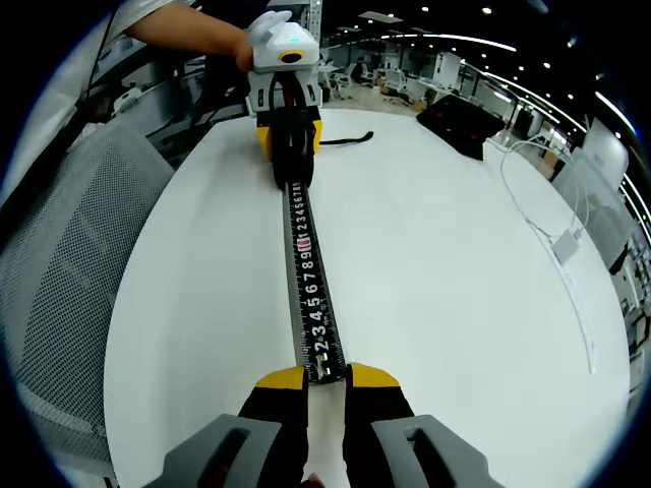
Input: How wide is the tape measure, so I know how far to open the claw?
Output: 0.028 m
Input: Say the depth of the tape measure.
a. 0.067 m
b. 0.144 m
Output: b.
